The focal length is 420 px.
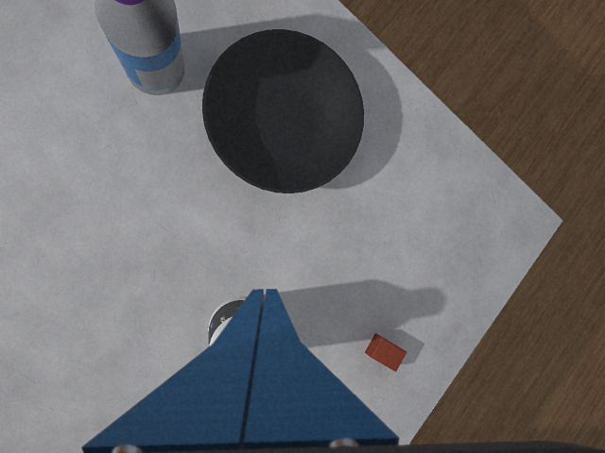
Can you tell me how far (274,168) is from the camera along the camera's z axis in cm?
43.1

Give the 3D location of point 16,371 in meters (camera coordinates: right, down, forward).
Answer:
(-0.265, 0.134, 0.386)

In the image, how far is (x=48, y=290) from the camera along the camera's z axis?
0.393m

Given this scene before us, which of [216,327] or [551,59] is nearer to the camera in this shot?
[216,327]

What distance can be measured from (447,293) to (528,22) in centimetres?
118.9

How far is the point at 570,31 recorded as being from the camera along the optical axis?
4.319ft

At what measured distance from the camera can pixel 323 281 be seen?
0.452 meters

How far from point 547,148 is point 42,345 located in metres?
1.398

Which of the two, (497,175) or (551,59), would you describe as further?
(551,59)

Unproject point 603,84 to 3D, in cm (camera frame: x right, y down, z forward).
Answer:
(96.9, -45.8, 134.4)

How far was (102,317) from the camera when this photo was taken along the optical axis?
1.322 ft

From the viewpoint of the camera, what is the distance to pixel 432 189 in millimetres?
481

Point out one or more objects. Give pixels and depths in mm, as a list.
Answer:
- bowl (283, 111): 439 mm
- block (386, 352): 445 mm
- bottle (145, 41): 303 mm

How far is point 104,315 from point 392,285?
30.1 centimetres

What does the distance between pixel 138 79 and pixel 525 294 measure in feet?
4.162

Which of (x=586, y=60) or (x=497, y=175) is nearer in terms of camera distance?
(x=497, y=175)

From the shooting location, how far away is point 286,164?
1.433 ft

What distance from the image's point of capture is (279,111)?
0.438 meters
